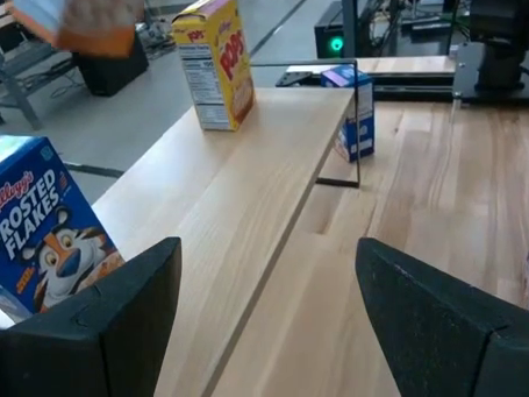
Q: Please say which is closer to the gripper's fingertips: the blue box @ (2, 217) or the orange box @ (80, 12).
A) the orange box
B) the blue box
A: B
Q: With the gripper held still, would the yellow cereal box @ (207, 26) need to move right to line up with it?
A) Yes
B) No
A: A
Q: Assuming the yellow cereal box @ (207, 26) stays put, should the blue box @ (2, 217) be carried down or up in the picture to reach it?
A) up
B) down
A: A
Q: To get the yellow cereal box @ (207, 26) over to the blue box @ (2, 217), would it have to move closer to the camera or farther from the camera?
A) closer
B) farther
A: A
